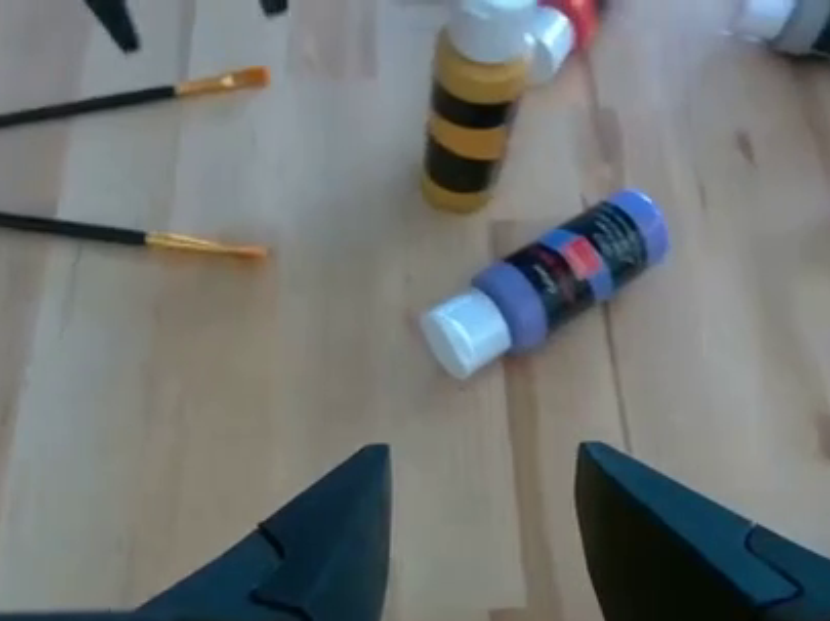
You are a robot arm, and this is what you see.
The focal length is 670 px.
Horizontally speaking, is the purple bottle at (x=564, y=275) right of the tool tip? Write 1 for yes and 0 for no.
1
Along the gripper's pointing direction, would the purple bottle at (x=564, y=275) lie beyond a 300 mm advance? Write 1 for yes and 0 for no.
0
